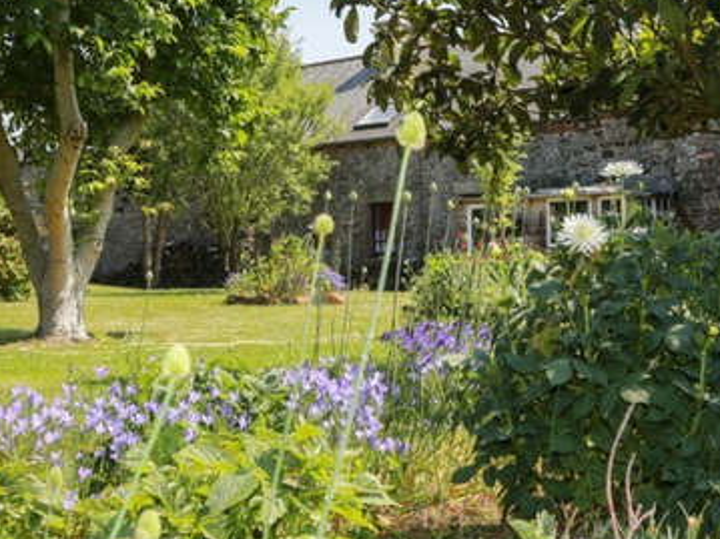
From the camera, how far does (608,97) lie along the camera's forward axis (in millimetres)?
4811

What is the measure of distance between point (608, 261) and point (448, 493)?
49.5 inches

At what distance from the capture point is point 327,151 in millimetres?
26675

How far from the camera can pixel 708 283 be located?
336cm

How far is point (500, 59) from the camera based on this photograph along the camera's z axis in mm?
4794

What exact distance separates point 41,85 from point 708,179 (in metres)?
13.5

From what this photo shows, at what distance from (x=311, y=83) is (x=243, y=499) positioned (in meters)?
27.0

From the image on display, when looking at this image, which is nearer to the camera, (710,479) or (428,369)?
(710,479)

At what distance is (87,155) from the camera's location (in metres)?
11.7

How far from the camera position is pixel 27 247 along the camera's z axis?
1117 centimetres

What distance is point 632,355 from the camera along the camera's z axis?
3199mm

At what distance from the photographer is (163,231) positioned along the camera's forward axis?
27.2 metres

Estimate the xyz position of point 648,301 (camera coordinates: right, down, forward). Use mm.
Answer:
(963, 110, 3235)

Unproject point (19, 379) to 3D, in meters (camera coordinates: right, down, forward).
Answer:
(-2.71, 0.88, 7.49)

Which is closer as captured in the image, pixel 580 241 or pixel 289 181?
pixel 580 241

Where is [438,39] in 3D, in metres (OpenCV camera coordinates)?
(0.38, -1.12, 4.76)

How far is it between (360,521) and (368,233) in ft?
79.6

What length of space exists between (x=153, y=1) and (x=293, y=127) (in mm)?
14911

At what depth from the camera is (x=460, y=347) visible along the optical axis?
5567 mm

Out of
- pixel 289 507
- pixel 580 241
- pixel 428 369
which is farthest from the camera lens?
pixel 428 369

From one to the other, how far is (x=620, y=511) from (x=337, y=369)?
4.57 feet

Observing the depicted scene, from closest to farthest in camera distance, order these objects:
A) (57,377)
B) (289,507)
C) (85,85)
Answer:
(289,507), (57,377), (85,85)

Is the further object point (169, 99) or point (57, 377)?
point (169, 99)
